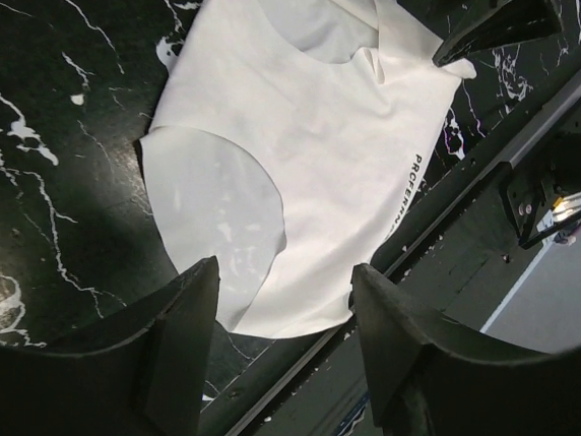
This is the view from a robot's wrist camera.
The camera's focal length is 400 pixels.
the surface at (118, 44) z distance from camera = 0.215 m
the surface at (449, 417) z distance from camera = 0.063 m
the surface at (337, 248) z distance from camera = 0.303 m
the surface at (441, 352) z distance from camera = 0.067 m
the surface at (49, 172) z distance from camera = 0.204 m
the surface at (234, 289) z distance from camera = 0.262 m
